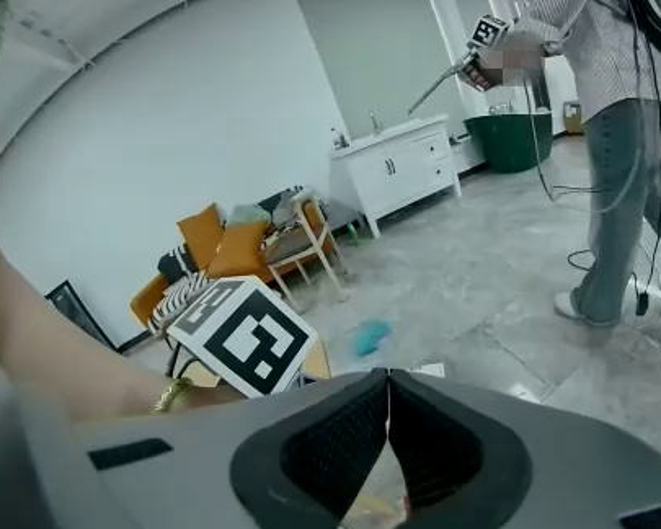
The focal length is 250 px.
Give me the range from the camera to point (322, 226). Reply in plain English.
The distance from the camera to point (322, 226) is 1.614m.

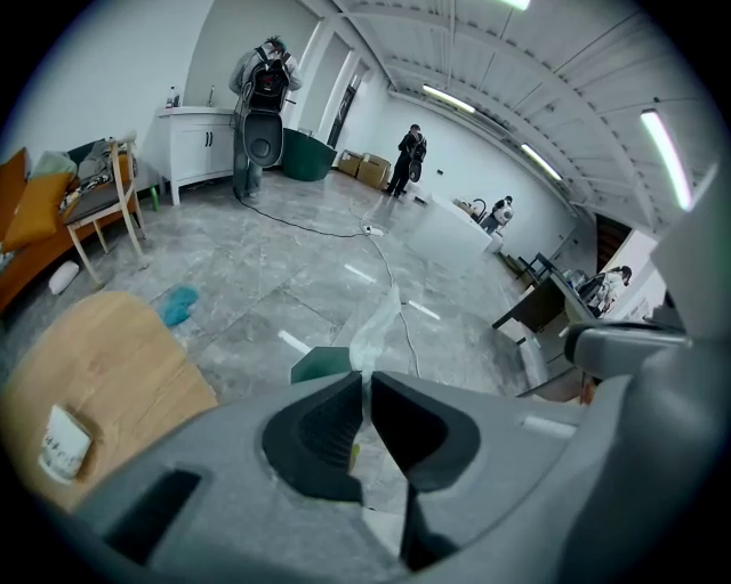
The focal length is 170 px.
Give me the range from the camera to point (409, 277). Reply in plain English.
The distance from the camera to point (409, 277) is 1.405m.

